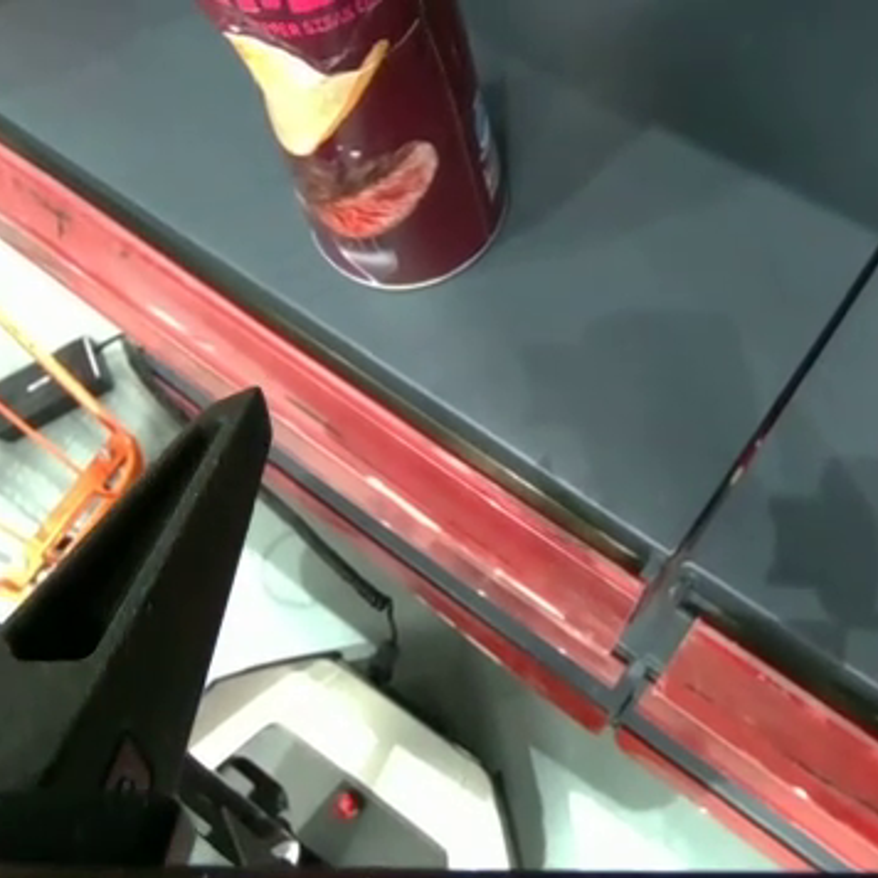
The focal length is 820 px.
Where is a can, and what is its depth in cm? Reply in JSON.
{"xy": [358, 62], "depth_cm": 18.0}
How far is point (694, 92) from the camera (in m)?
0.298
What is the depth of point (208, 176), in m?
0.304
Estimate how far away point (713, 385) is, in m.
0.256
